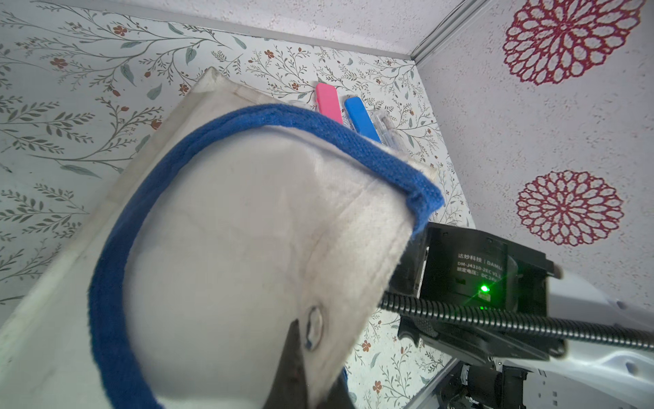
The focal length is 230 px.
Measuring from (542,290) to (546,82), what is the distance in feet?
2.073

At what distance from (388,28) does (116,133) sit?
657 mm

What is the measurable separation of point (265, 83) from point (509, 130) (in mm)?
638

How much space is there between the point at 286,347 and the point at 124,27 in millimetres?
473

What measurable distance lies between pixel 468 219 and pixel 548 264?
0.558 meters

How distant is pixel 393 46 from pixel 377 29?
0.107m

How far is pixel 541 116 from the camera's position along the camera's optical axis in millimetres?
547

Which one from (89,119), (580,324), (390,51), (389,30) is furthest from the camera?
(390,51)

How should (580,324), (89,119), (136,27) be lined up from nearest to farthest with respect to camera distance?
(580,324) → (89,119) → (136,27)

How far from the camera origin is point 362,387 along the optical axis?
1.239 feet

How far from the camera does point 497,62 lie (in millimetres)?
597

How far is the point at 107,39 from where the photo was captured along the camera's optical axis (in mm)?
323

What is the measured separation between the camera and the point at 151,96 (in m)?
0.333

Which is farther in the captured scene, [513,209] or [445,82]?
[445,82]

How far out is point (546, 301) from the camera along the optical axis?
0.146 metres

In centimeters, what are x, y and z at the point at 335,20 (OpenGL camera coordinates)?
(5.6, 40.1, -53.4)

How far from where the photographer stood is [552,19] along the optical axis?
1.645 feet

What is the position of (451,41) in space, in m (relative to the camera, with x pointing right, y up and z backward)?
(0.416, 0.449, -0.675)

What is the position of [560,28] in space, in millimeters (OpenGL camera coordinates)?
(541, 352, -494)

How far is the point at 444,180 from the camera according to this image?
0.625 metres

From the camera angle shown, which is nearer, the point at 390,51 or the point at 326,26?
the point at 326,26

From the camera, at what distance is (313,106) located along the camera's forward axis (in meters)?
0.460
